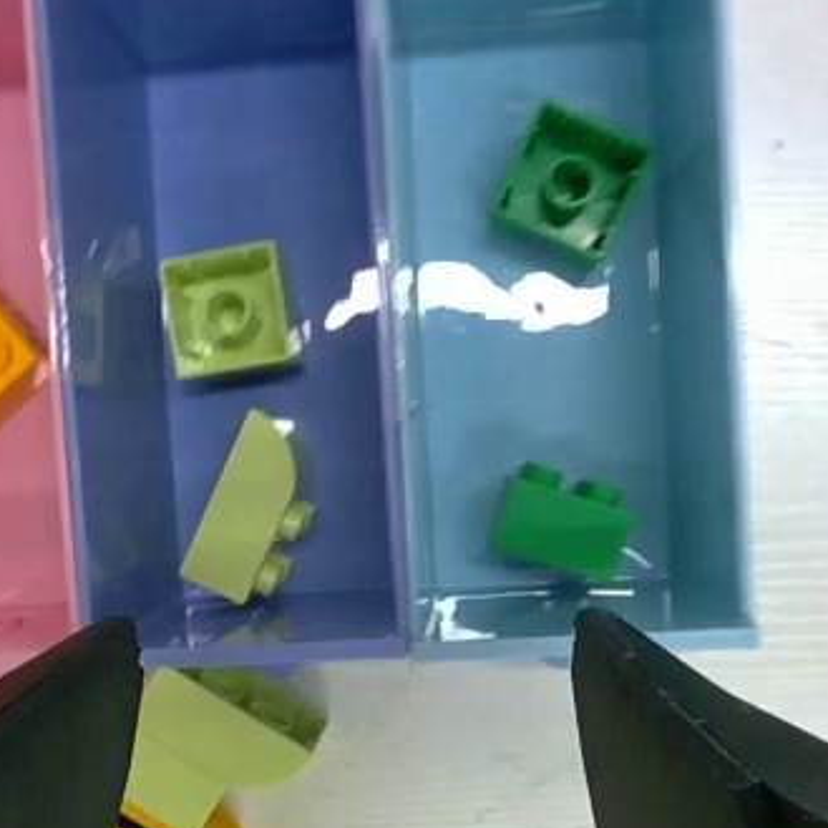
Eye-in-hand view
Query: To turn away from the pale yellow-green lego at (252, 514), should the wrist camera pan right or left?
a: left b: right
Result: b: right
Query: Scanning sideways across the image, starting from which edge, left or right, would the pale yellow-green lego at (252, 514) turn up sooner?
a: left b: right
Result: a: left
